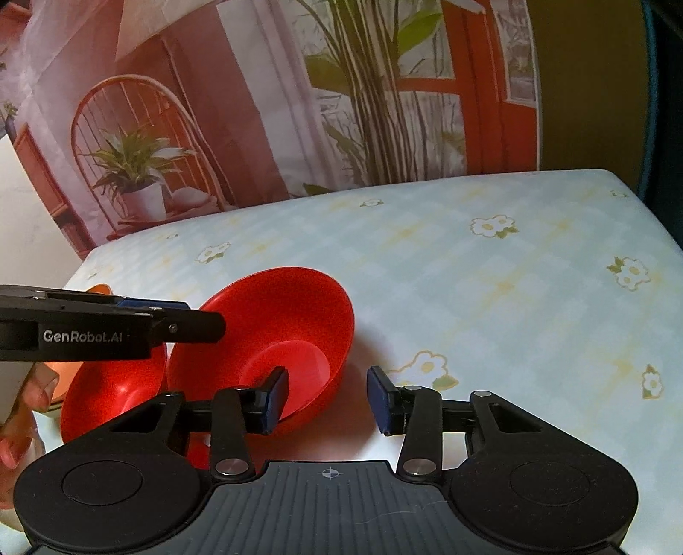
How much more remote from the camera is the spot at pixel 430,116 than the spot at pixel 398,541?
=> 0.301 meters
Give the depth of the spot at pixel 336,70 relative to the camera.
=> 0.332 meters
What's the distance between the spot at pixel 441,346 and the spot at pixel 123,239?
=> 0.615 meters
is the spot at pixel 123,239 behind the spot at pixel 441,346 depth-wise
=> yes
Give the 3D distance separating the spot at pixel 312,27 and the spot at pixel 336,70.
=> 0.069 meters
How far does the spot at pixel 167,167 lie from the point of view of this shot?
=> 0.506 meters
Quick check: how far is the spot at pixel 167,167 from the spot at pixel 398,541?
=> 0.629 meters
